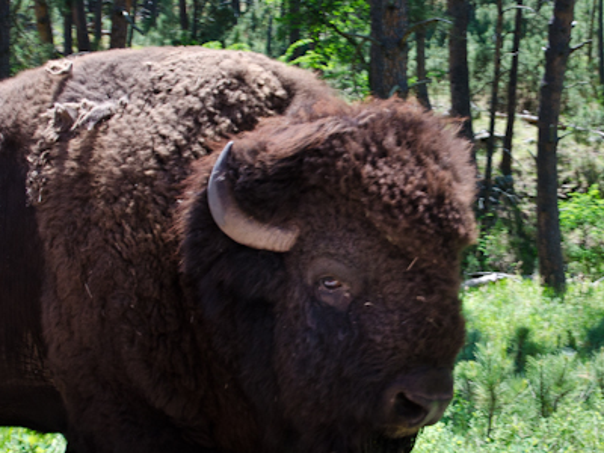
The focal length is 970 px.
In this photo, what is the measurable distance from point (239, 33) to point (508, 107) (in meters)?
10.8

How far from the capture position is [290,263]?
3607 millimetres

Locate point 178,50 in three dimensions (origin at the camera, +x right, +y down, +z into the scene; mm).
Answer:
(-532, -775, 4382)

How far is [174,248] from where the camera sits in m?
3.79

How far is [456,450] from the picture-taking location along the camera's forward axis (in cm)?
769

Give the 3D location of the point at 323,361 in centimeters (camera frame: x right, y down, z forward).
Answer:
(8, 48, 343)

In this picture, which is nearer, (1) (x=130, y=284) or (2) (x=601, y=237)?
(1) (x=130, y=284)

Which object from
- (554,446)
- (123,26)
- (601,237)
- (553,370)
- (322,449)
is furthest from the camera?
(601,237)

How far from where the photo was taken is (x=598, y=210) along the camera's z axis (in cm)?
2755

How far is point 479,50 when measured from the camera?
3685 cm

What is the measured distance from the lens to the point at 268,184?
11.9ft

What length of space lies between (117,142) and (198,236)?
0.63m

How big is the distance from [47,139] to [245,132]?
83cm

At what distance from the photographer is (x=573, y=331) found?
46.3 feet

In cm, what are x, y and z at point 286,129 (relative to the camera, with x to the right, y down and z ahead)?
(-5, -37, 377)

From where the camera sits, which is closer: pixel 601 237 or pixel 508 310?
pixel 508 310

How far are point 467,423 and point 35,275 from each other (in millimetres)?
6206

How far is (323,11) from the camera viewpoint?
15.6 meters

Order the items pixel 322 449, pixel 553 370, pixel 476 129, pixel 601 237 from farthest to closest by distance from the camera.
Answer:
pixel 476 129
pixel 601 237
pixel 553 370
pixel 322 449

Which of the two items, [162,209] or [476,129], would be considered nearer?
[162,209]

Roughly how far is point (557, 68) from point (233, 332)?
15185 mm

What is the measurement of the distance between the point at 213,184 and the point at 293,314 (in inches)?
21.8

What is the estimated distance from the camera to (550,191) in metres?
18.3
